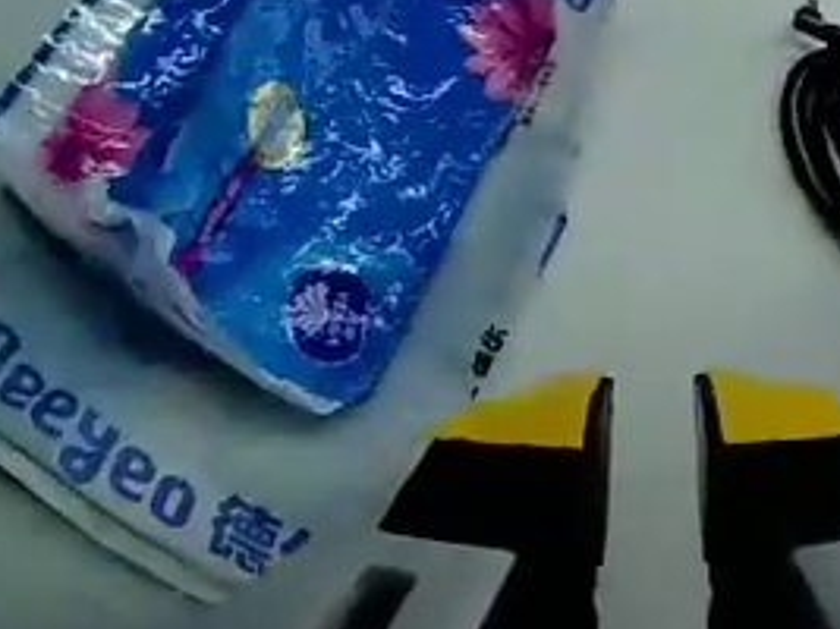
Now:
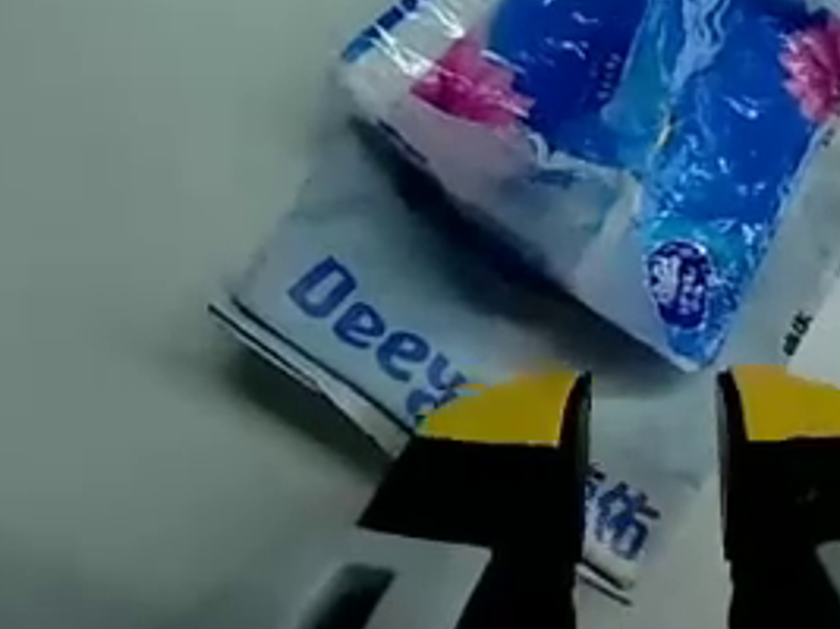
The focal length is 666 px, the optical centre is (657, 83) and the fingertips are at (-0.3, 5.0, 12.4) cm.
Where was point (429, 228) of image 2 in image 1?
[81, 281]
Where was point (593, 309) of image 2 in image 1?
[214, 354]
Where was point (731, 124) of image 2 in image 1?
[395, 119]
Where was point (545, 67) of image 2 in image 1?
[172, 92]
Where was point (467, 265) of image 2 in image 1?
[120, 315]
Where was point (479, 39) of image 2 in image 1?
[109, 76]
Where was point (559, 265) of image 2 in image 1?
[168, 314]
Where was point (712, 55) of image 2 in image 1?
[359, 45]
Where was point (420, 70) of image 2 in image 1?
[52, 120]
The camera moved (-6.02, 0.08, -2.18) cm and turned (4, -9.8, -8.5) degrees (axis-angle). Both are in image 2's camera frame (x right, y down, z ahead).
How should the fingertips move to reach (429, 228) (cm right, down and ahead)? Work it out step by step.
Match in image 1: (81, 281)
Lens distortion: too large to triangulate
Estimated depth ≈ 13.2 cm
Right of the camera ≈ -4.8 cm
Down from the camera ≈ 3.1 cm
Offset = (right, down, depth) - fingertips = (-4.8, 3.1, 13.2) - (-0.3, 5.0, 12.4) = (-4.5, -1.9, 0.8) cm
Would closing now pinch that exact spot? no
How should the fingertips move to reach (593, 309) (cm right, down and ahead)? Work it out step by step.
Match in image 1: (214, 354)
Lens distortion: too large to triangulate
Estimated depth ≈ 13.0 cm
Right of the camera ≈ -1.3 cm
Down from the camera ≈ 4.6 cm
Offset = (right, down, depth) - fingertips = (-1.3, 4.6, 13.0) - (-0.3, 5.0, 12.4) = (-1.0, -0.4, 0.6) cm
Would closing now pinch that exact spot? maybe
